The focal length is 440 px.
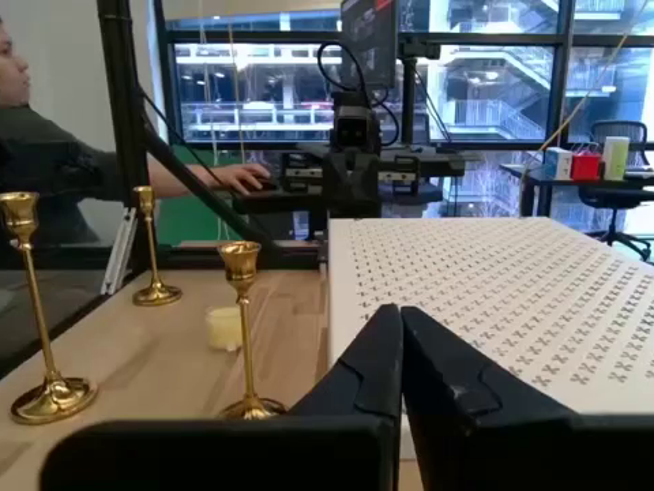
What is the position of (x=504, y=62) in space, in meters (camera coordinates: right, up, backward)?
(1.477, 1.520, -3.535)

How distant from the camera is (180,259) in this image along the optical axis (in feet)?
2.60

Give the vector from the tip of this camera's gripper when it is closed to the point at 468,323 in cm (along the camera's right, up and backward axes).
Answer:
(5.2, -2.1, -11.0)

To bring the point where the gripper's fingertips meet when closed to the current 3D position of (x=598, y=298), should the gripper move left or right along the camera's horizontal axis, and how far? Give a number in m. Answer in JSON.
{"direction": "right", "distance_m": 0.138}

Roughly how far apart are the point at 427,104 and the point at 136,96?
3.22 meters

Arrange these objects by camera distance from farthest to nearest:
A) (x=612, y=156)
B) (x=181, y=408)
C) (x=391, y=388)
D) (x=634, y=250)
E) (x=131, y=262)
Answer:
(x=634, y=250)
(x=612, y=156)
(x=131, y=262)
(x=181, y=408)
(x=391, y=388)

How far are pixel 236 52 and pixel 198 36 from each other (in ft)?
1.04

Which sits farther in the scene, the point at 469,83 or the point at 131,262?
the point at 469,83

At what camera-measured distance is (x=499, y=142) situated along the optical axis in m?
3.70

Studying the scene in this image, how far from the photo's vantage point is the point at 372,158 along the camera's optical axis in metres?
0.56

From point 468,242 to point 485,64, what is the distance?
3.72 m

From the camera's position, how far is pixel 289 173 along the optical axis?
59.8 centimetres

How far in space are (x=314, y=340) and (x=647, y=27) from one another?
13.858ft

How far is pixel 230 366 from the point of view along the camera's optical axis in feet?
1.57

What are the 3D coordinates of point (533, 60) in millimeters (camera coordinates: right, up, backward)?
(1717, 1535, -3517)

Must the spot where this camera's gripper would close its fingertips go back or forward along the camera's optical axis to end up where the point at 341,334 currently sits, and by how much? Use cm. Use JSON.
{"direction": "forward", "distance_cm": 10.5}

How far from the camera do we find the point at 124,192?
29.53 inches

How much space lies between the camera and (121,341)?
53.7 cm

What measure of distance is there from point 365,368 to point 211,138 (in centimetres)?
375.1

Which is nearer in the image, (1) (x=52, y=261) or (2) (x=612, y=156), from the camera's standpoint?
(1) (x=52, y=261)

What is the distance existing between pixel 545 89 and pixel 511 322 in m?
4.01

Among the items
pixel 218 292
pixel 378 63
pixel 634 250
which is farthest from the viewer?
pixel 634 250

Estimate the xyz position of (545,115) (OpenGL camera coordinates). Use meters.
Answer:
(1.870, 1.112, -3.613)

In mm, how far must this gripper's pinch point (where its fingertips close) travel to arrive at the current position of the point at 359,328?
113

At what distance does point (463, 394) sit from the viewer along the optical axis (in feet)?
0.20

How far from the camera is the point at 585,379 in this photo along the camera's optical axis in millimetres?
167

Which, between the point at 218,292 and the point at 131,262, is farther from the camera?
the point at 131,262
